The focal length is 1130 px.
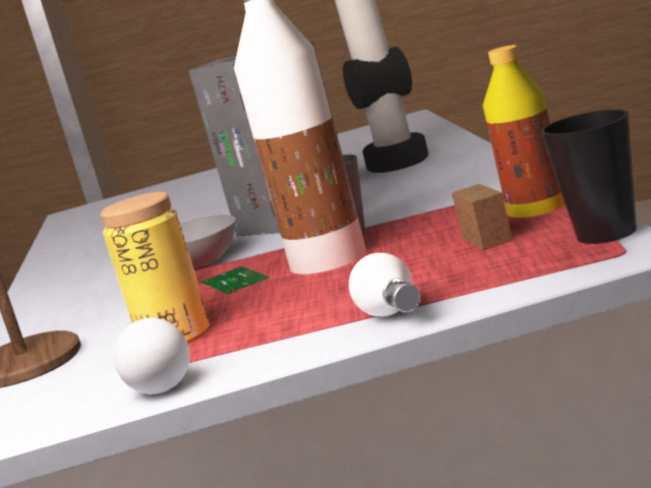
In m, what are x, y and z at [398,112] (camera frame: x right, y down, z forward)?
(0.105, -0.190, 1.633)

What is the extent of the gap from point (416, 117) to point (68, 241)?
0.654 m

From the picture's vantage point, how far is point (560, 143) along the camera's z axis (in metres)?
1.056

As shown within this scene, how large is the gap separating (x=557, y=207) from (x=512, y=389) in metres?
1.694

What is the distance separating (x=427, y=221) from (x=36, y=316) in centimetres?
48.4

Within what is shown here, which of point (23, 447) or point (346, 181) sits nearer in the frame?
point (23, 447)

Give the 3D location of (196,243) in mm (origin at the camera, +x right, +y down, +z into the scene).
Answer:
(-152, -1, 1340)

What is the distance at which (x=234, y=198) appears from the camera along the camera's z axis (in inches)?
58.05

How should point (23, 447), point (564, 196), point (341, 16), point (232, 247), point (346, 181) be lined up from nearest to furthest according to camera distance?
point (23, 447)
point (564, 196)
point (346, 181)
point (232, 247)
point (341, 16)

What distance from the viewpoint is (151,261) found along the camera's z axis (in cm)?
107.8

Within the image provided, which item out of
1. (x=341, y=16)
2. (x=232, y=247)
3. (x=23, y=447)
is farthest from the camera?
(x=341, y=16)

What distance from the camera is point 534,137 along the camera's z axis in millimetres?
1205

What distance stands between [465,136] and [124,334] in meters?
0.882

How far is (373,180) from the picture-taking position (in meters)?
1.608

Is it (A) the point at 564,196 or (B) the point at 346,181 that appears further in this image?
(B) the point at 346,181

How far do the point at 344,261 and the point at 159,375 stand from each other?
1.052 feet

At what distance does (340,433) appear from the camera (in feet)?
9.420

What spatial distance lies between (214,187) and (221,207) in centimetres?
17.6

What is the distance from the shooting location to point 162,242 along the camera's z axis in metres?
1.079

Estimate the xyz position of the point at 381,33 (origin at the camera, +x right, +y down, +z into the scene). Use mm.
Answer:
(80, -301, 1618)

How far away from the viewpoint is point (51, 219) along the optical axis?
77.75 inches

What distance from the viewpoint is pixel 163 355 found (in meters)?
0.970
